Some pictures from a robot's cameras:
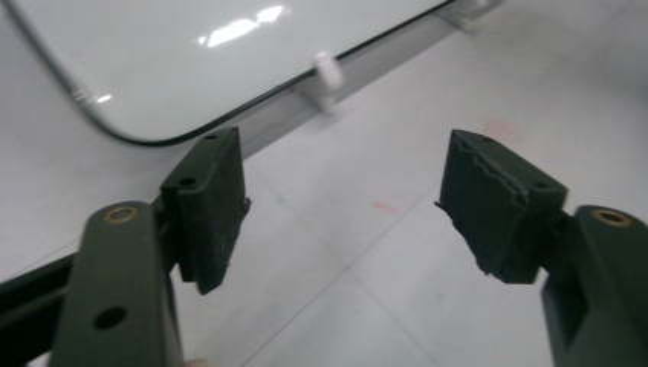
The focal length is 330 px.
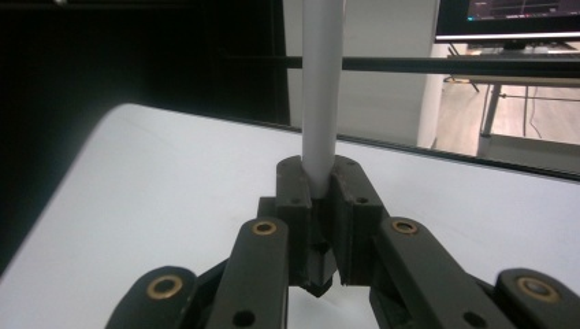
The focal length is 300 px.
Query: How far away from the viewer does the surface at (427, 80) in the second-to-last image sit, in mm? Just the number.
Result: 252
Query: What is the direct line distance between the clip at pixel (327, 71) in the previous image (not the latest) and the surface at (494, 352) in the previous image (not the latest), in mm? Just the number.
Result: 167
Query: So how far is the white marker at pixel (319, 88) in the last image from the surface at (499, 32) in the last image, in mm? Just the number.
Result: 1541
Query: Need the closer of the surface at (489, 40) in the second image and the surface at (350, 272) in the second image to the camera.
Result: surface at (350, 272) in the second image
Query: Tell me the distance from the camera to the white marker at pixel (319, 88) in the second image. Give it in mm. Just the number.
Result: 83
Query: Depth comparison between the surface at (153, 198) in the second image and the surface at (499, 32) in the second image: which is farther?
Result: surface at (499, 32) in the second image
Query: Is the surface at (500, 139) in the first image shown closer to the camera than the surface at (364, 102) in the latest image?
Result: Yes.
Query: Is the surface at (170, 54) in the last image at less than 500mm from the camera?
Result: No.
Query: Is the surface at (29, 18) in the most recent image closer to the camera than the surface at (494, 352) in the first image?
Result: No.
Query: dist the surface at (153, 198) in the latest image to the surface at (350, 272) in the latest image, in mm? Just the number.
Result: 159
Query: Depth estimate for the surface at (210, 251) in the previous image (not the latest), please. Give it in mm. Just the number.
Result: 85
